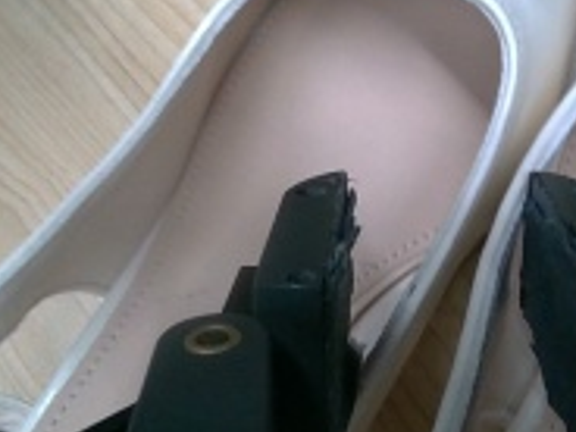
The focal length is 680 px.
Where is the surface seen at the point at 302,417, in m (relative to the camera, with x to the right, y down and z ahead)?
(0.002, 0.022, 0.076)

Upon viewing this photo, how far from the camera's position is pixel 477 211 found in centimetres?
10.1

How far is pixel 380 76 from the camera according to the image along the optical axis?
0.15 meters

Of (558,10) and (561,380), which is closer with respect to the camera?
(561,380)

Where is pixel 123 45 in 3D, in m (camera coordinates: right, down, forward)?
(-0.044, -0.047, 0.193)

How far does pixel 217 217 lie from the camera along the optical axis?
6.40 inches

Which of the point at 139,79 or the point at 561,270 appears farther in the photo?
the point at 139,79

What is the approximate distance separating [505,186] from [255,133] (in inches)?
2.86

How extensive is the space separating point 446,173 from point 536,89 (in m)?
0.03

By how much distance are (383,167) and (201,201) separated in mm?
48

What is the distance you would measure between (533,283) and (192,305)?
95 millimetres

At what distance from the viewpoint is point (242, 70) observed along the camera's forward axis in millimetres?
163

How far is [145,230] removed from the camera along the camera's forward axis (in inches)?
6.53

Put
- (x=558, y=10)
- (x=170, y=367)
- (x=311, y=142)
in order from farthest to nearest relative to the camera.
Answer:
(x=311, y=142) > (x=558, y=10) > (x=170, y=367)

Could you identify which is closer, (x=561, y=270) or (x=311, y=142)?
(x=561, y=270)

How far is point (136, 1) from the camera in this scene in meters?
0.19

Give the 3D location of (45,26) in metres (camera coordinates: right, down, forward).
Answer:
(-0.068, -0.054, 0.204)

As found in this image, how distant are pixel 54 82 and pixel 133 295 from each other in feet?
0.23

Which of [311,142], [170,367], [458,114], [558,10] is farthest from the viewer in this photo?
[311,142]

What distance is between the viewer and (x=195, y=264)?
16.4cm

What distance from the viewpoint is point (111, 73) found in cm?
19.3

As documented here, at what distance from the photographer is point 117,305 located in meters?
0.17

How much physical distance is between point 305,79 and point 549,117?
66 mm
